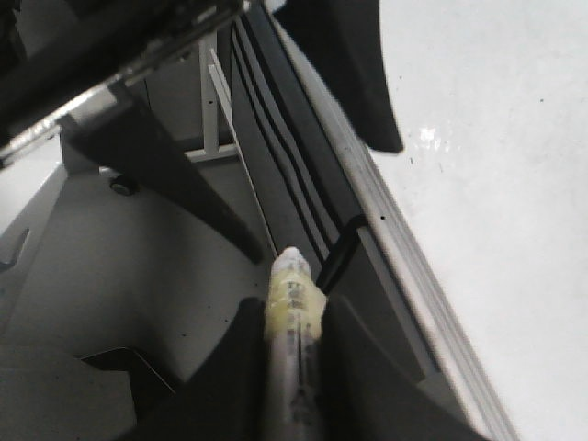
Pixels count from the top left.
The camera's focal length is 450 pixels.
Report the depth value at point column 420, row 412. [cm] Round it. Maybe 7 centimeters.
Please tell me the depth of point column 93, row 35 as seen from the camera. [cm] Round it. 12 centimeters from the camera.
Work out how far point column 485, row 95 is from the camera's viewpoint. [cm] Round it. Point column 485, row 95 sits about 26 centimeters away.
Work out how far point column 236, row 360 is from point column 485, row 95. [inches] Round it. ~9 inches
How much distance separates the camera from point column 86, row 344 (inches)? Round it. Approximately 45 inches.
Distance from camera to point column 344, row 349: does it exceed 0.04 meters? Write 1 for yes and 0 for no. 1
